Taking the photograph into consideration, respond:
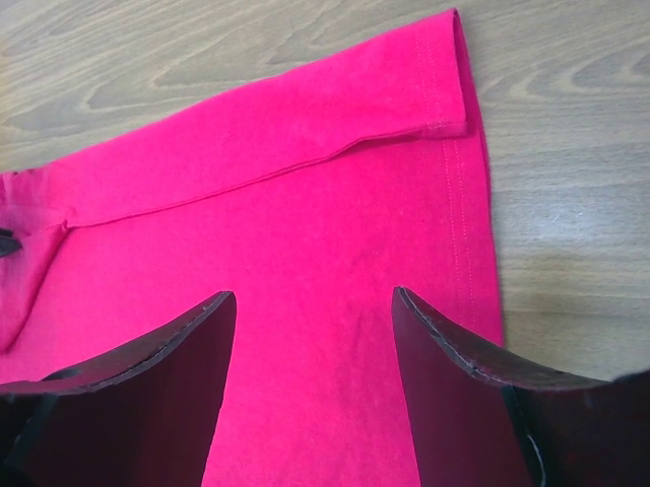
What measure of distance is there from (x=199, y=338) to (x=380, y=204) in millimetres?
175

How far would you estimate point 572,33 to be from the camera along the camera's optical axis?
211 millimetres

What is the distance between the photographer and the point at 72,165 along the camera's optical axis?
413mm

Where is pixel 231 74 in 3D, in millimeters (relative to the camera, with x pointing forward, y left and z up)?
(326, 78, 141)

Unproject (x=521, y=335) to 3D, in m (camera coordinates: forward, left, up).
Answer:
(0.219, -0.107, -0.049)

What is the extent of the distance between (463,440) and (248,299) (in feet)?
0.82

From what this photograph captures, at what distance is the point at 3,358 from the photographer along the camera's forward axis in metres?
0.49

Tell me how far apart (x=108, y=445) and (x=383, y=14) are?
0.925 ft

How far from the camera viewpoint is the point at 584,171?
0.678 feet

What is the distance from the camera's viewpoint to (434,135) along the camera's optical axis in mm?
237

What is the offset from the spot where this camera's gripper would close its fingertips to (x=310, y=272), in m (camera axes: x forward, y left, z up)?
(0.134, 0.006, 0.001)

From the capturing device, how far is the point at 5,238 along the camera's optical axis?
44.2cm

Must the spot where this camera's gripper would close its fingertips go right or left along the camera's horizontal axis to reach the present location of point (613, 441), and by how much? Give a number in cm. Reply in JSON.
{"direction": "right", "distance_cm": 3.4}

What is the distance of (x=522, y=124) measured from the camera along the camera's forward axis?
22.1cm

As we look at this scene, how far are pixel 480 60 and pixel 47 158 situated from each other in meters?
0.47

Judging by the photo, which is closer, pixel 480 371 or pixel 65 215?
pixel 480 371

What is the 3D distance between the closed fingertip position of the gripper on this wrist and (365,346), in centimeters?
12.5

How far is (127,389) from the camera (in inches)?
2.74

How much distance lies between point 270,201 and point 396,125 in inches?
4.33

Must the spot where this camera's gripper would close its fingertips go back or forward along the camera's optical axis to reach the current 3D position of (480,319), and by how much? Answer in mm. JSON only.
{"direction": "forward", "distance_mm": 78}

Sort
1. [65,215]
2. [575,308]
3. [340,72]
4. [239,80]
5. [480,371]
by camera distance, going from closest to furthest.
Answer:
[480,371] → [575,308] → [340,72] → [239,80] → [65,215]

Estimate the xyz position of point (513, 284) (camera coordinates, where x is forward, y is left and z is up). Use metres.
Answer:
(0.222, -0.103, -0.021)

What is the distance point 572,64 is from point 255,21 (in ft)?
0.75

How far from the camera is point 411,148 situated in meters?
0.25

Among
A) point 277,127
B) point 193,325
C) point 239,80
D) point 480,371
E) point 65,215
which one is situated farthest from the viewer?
point 65,215

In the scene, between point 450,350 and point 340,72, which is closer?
point 450,350
